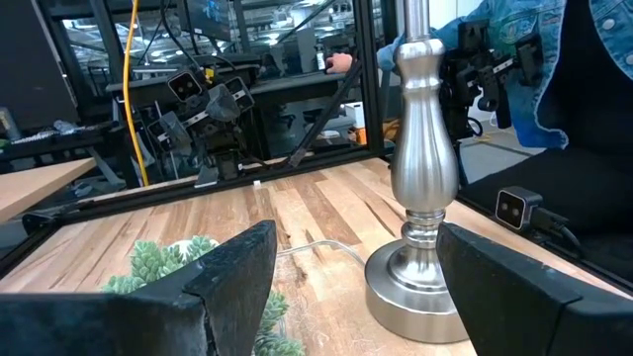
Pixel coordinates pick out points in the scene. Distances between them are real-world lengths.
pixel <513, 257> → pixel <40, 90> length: 325.5 cm.
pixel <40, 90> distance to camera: 240.0 cm.
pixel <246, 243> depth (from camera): 8.5 cm.
